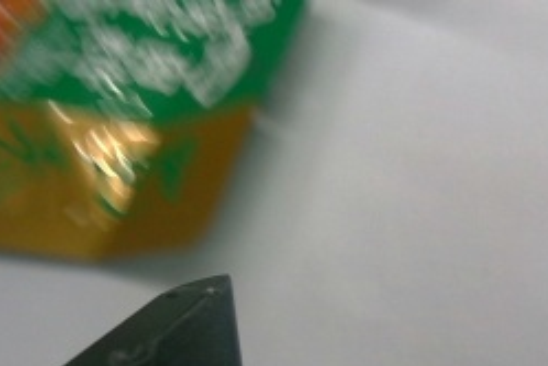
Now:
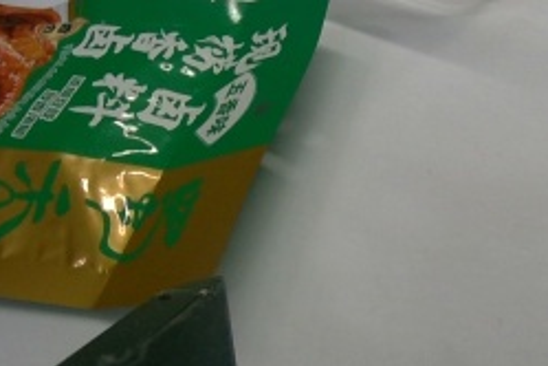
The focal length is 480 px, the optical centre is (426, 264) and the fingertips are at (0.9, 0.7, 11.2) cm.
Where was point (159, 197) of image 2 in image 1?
[158, 159]
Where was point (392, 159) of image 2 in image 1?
[384, 123]
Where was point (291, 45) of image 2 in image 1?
[285, 12]
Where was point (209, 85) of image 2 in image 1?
[206, 51]
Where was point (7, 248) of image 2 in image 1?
[9, 204]
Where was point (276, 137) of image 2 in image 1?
[270, 101]
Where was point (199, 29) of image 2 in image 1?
out of view
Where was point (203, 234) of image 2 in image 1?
[201, 192]
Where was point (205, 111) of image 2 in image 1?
[203, 76]
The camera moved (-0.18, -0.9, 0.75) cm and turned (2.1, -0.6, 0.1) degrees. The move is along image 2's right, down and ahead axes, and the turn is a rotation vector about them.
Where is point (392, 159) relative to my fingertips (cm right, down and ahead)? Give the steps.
Same point in image 1: (384, 123)
Lens distortion: small
Corrected for the turn = (384, 123) rotated by (-2.1, 0.6, -0.1) degrees = (389, 142)
Disparity in y = 142 − 159 = -17 px
Pixels from centre = 142 − 264 = -122 px
Depth = (focal length × move down − pixels from centre × move ahead) ÷ disparity = (480 × (-0.9) − (-122) × 0.75) ÷ (-17) = (-432 − (-91.5)) ÷ (-17) = -340.5 ÷ (-17) = 20.0 cm
Right of the camera = (x − centre x) × depth ÷ focal length = (392 − 426) × 20.0 ÷ 480 = -1.4 cm
Down from the camera = (y − centre y) × depth ÷ focal length = (159 − 264) × 20.0 ÷ 480 = -4.4 cm
Offset = (right, down, depth) − fingertips = (-1.4, -4.4, 20.0) − (0.9, 0.7, 11.2) = (-2.3, -5.1, 8.8) cm
Is that point where the fingertips would close? no
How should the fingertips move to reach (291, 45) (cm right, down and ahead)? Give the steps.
Same point in image 1: (285, 12)
Lens distortion: small, but the shift is too small to rely on once the turn is undone
Depth by eye ≈ 19.7 cm
Right of the camera = (x − centre x) × depth ÷ focal length = (291 − 426) × 19.7 ÷ 480 = -5.5 cm
Down from the camera = (y − centre y) × depth ÷ focal length = (45 − 264) × 19.7 ÷ 480 = -9.0 cm
Offset = (right, down, depth) − fingertips = (-5.5, -9.0, 19.7) − (0.9, 0.7, 11.2) = (-6.4, -9.7, 8.5) cm
Is that point where the fingertips would close? no
